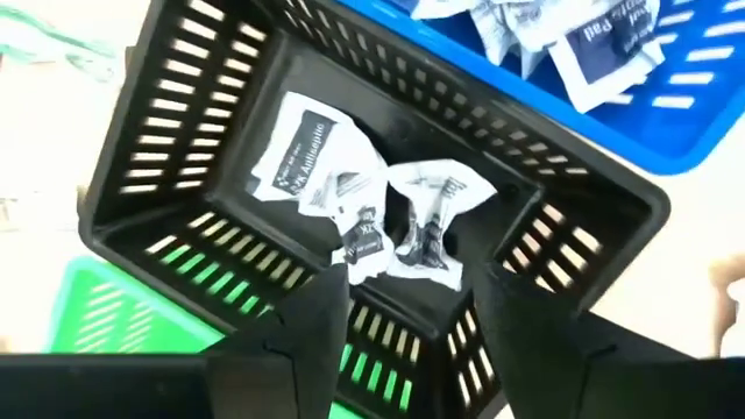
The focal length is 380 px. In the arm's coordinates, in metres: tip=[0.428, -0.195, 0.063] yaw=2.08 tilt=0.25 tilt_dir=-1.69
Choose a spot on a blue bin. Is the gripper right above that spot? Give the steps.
Blue bin: pixel (652, 111)
Spot straight below the gripper: (424, 237)
Error right in the image ≈ 0.067 m
Error up in the image ≈ 0.048 m
Image right, in the arm's axes = (cos(yaw), sin(yaw)) = (cos(2.08), sin(2.08)) = (-0.487, 0.873)
Image up, in the arm's axes = (-sin(yaw), cos(yaw)) = (-0.873, -0.487)
Move = error right · image right + error up · image up = 0.067 · (-0.487, 0.873) + 0.048 · (-0.873, -0.487) = (-0.075, 0.035) m
New position = tip + move = (0.428, -0.195) + (-0.075, 0.035) = (0.353, -0.160) m
Length of the move = √((-0.075)² + 0.035²) = 0.083 m
Lined up (within 0.02 m)? 0.083 ≥ 0.02, so no
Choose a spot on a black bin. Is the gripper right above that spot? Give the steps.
Black bin: pixel (175, 128)
Spot straight below the gripper: (424, 237)
Error right in the image ≈ -0.091 m
Error up in the image ≈ 0.042 m
Image right, in the arm's axes = (cos(yaw), sin(yaw)) = (cos(2.08), sin(2.08)) = (-0.487, 0.873)
Image up, in the arm's axes = (-sin(yaw), cos(yaw)) = (-0.873, -0.487)
Move = error right · image right + error up · image up = -0.091 · (-0.487, 0.873) + 0.042 · (-0.873, -0.487) = (0.008, -0.100) m
New position = tip + move = (0.428, -0.195) + (0.008, -0.100) = (0.436, -0.295) m
Length of the move = √(0.008² + (-0.100)²) = 0.100 m
Lined up (within 0.02 m)? 0.100 ≥ 0.02, so no
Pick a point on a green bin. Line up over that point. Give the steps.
Green bin: pixel (105, 309)
Spot straight below the gripper: (424, 237)
Error right in the image ≈ -0.131 m
Error up in the image ≈ -0.032 m
Image right, in the arm's axes = (cos(yaw), sin(yaw)) = (cos(2.08), sin(2.08)) = (-0.487, 0.873)
Image up, in the arm's axes = (-sin(yaw), cos(yaw)) = (-0.873, -0.487)
Move = error right · image right + error up · image up = -0.131 · (-0.487, 0.873) + (-0.032) · (-0.873, -0.487) = (0.092, -0.099) m
New position = tip + move = (0.428, -0.195) + (0.092, -0.099) = (0.520, -0.294) m
Length of the move = √(0.092² + (-0.099)²) = 0.135 m
Lined up already (within 0.02 m)? 0.135 ≥ 0.02, so no
